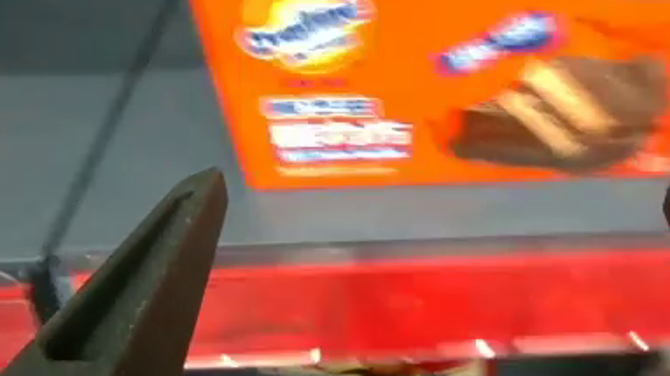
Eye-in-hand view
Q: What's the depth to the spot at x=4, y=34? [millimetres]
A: 353 mm
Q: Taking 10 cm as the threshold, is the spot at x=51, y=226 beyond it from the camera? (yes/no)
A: yes
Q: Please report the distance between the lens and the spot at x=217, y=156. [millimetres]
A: 261 mm
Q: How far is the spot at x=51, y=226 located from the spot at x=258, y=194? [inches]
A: 3.2 in
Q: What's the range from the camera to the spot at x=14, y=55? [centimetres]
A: 33.7 cm
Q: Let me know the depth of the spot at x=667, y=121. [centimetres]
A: 20.0 cm
